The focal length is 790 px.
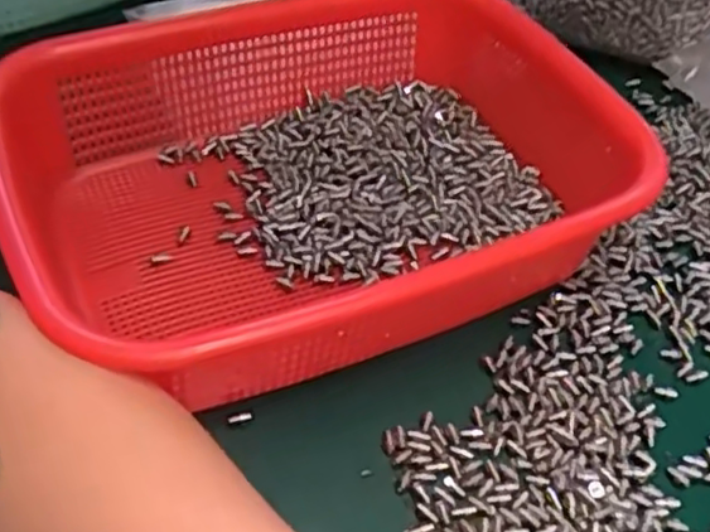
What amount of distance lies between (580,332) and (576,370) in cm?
2.3

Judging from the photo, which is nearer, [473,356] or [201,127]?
[473,356]

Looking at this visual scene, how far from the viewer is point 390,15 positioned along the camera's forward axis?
0.46m

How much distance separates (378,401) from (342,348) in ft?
0.11

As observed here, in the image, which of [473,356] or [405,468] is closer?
[405,468]

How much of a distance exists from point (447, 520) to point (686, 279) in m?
0.19

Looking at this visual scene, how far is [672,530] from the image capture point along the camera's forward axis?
0.32 meters

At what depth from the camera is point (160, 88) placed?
433 mm

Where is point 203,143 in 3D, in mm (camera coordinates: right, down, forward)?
(-88, -71, 459)

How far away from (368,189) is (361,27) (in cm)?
10.0

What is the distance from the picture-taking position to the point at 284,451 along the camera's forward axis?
0.33 m

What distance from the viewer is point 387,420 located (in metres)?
0.34

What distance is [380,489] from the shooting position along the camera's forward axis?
0.32m

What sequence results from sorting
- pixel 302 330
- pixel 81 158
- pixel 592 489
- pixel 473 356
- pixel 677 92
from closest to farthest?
1. pixel 302 330
2. pixel 592 489
3. pixel 473 356
4. pixel 81 158
5. pixel 677 92

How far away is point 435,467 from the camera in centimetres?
32.7

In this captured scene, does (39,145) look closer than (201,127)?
Yes

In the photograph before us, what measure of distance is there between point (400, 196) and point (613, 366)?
0.462 ft

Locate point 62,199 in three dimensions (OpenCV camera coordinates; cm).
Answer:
(-15.3, -3.5, 41.3)

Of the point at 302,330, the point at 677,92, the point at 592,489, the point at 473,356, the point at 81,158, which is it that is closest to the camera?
the point at 302,330

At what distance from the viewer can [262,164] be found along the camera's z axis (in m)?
0.45

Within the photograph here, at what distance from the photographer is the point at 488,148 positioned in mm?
460

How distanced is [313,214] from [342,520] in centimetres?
16.7

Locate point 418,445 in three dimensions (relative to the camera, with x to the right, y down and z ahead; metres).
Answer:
(0.026, 0.076, 0.333)
